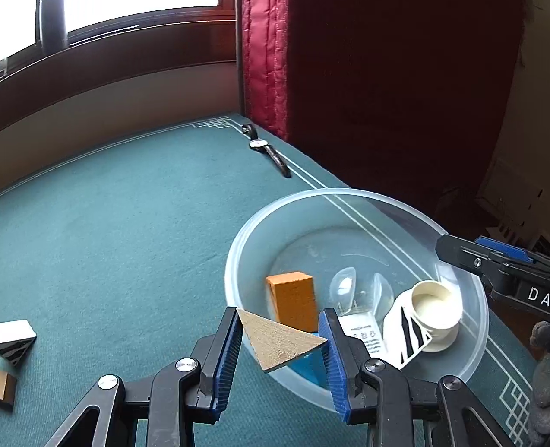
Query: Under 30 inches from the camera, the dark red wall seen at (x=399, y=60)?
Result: Yes.
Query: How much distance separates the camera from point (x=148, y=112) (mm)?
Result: ~519 millimetres.
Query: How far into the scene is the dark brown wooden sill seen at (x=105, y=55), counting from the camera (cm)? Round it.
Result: ~39 centimetres.
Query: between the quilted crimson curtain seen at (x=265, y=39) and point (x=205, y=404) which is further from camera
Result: The quilted crimson curtain seen at (x=265, y=39).
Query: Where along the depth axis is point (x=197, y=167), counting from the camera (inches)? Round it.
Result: ~15 inches.
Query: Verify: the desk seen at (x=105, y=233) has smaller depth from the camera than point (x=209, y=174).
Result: Yes.
